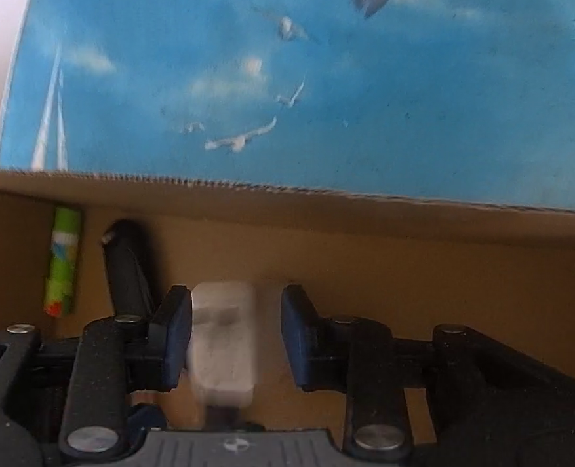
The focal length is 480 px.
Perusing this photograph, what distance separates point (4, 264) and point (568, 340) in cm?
27.8

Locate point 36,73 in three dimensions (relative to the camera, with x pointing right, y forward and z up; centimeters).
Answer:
(-17.8, 30.3, 11.2)

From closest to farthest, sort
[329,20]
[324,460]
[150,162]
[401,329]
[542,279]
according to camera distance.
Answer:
[324,460] → [542,279] → [401,329] → [329,20] → [150,162]

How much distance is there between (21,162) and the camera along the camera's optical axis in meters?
0.302

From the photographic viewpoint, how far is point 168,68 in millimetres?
257

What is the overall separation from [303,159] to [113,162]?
0.380 ft

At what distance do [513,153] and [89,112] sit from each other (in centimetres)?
23.9

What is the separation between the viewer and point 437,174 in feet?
0.661

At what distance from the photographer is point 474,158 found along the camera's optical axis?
0.196 meters

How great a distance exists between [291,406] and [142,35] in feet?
0.730

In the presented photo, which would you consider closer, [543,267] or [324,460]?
[324,460]

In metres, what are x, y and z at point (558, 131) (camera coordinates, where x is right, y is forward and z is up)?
(0.116, 0.182, 0.039)

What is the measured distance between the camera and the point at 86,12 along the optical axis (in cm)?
28.7

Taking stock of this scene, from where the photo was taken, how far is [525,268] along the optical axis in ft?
0.601

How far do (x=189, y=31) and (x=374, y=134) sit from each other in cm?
12.2

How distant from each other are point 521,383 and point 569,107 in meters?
0.151

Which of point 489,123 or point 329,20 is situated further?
point 329,20

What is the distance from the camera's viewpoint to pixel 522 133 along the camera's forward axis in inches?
7.40

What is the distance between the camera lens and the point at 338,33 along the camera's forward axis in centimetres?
22.1

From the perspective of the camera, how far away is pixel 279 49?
232 mm

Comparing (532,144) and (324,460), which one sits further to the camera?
(532,144)

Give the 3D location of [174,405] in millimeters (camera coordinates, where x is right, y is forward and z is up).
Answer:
(-55, 235, -88)

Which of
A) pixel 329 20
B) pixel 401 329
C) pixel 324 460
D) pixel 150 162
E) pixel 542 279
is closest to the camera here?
pixel 324 460
